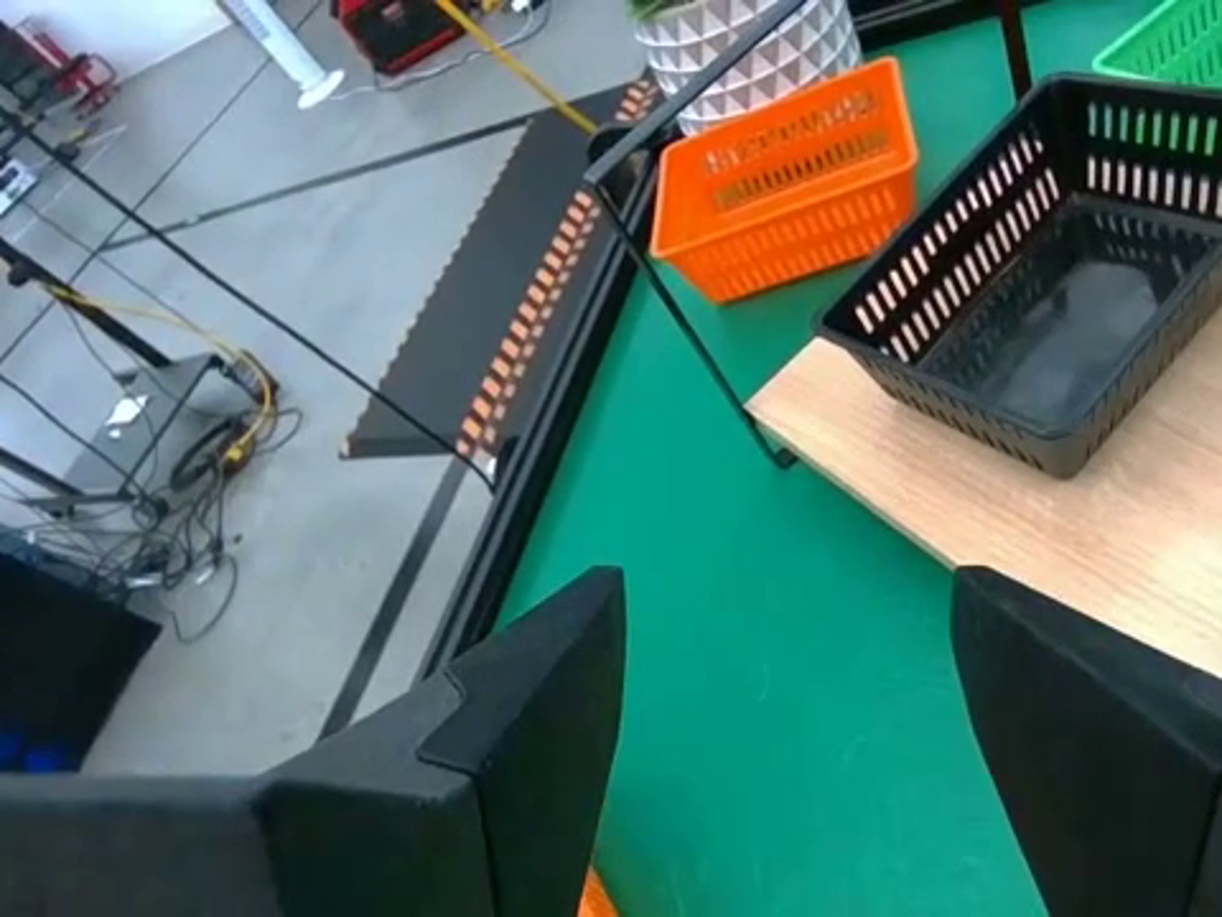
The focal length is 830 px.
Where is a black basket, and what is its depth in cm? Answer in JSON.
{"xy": [1029, 301], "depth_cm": 35.4}
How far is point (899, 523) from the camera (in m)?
0.325
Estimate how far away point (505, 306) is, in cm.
236.6
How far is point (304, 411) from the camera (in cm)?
267.3
